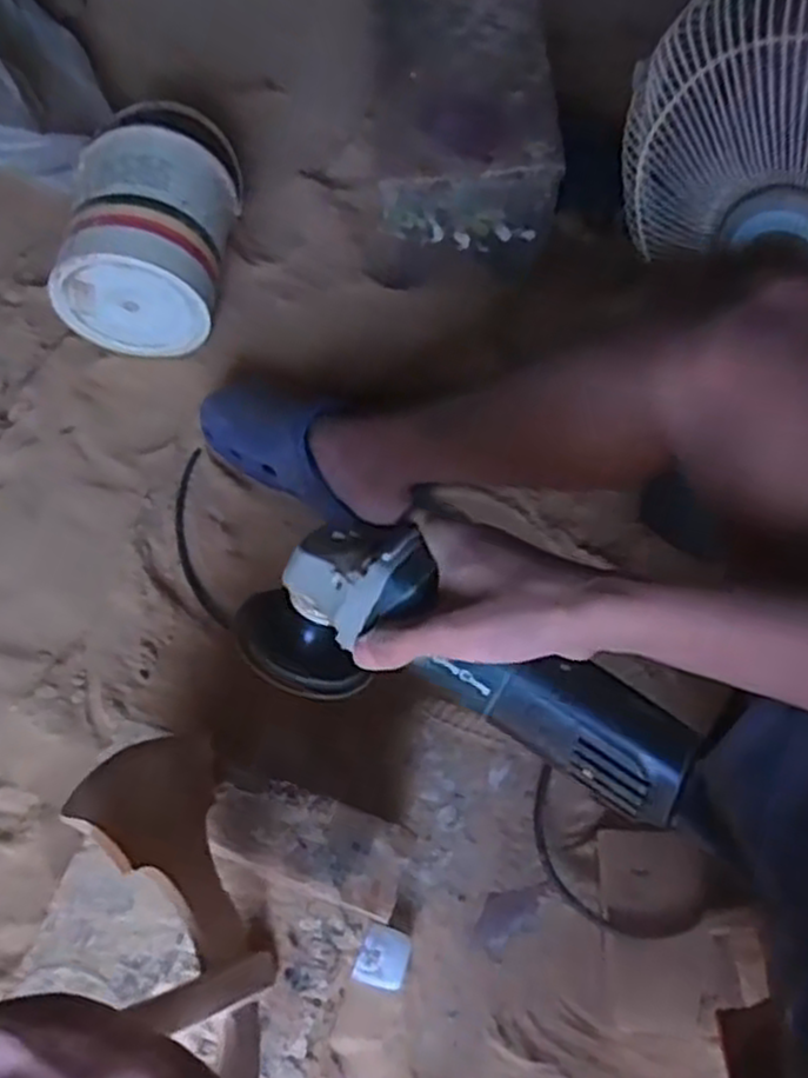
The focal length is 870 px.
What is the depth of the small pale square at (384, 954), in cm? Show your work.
Opposite edges: (394, 928), (373, 988)
Actual size ≈ 5.2 cm
Size in pixels = sqrt((394 - 373)^2 + (988 - 928)^2) = 64 px
Depth = focal length * actual size / size in pixels = 870 * 5.2 / 64 = 70.7 cm
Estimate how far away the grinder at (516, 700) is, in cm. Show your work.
Opposite edges: (245, 600), (692, 764)
Actual size ≈ 27.7 cm
Size in pixels = sqrt((692 - 245)^2 + (764 - 600)^2) = 476 px
Depth = focal length * actual size / size in pixels = 870 * 27.7 / 476 = 50.6 cm
